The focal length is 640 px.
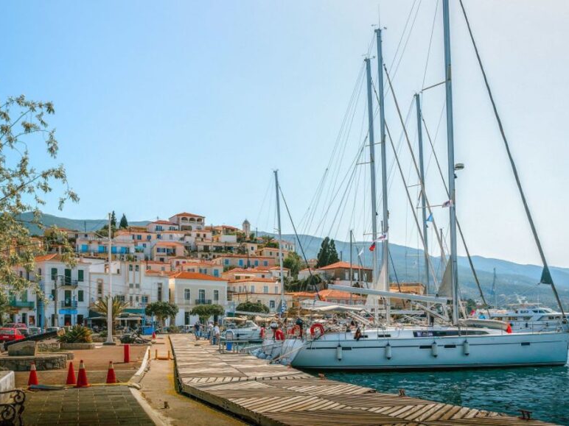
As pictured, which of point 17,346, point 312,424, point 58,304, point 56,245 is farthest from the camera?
point 58,304

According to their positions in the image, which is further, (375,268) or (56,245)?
(375,268)

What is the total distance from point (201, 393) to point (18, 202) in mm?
6829

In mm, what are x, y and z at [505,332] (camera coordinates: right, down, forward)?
(11854, 6450, 34225)

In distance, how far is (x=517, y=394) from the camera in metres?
25.3

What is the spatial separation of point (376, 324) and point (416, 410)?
20.8 meters

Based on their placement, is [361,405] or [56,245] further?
[56,245]

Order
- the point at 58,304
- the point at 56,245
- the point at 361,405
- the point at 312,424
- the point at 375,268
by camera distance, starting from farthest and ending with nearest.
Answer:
the point at 58,304
the point at 375,268
the point at 56,245
the point at 361,405
the point at 312,424

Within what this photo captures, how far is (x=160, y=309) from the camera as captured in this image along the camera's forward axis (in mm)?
77352

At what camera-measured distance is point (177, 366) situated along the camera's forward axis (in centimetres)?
2431

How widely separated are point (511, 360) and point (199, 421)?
23.2 metres

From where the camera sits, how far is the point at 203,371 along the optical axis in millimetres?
22125

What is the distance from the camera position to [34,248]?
14.8 m

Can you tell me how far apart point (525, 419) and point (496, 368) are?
20.9 meters

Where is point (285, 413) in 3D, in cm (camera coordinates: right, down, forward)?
(2, 420, 1333)

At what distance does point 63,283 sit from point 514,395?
6457 cm

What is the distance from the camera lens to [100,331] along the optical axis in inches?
2471

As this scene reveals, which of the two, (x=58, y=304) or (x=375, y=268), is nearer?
(x=375, y=268)

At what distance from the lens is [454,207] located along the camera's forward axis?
3239 cm

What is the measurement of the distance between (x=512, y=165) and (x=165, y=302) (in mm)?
56373

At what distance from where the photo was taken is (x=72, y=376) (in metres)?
17.7

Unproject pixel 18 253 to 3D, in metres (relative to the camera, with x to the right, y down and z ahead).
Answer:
(-6.12, 0.93, 14.57)

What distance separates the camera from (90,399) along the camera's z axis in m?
14.8
